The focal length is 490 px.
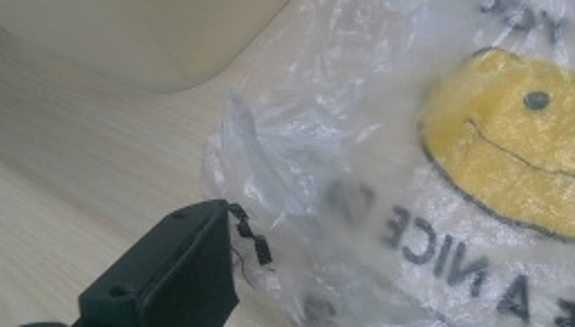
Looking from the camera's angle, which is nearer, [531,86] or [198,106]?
[531,86]

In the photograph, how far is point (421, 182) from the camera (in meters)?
0.154

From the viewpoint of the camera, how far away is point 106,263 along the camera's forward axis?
169 mm

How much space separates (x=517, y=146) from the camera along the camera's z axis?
14.9 centimetres

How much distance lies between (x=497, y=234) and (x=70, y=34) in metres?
0.186

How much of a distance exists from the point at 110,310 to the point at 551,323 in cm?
10.9

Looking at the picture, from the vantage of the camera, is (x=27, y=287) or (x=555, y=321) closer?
(x=555, y=321)

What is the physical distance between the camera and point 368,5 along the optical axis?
8.43 inches

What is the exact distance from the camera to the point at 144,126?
0.204 m

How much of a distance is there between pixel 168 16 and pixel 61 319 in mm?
107

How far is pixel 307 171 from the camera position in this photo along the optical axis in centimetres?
17.0

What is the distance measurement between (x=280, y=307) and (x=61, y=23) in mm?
151

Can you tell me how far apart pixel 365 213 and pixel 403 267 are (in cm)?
2.2

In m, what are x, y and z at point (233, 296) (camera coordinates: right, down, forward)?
(-0.010, 0.026, 0.097)

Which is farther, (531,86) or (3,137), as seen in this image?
(3,137)

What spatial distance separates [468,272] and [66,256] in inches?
5.23

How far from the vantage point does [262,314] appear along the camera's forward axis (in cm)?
14.3

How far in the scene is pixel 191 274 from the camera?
0.078m

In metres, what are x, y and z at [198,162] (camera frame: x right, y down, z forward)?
(-0.032, 0.000, 0.186)

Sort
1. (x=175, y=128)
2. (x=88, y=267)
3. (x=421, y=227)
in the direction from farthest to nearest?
(x=175, y=128), (x=88, y=267), (x=421, y=227)

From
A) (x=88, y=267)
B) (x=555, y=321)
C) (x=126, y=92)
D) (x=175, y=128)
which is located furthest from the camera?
(x=126, y=92)

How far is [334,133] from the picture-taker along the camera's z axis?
0.176 metres

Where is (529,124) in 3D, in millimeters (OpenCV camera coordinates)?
(80, -13, 153)
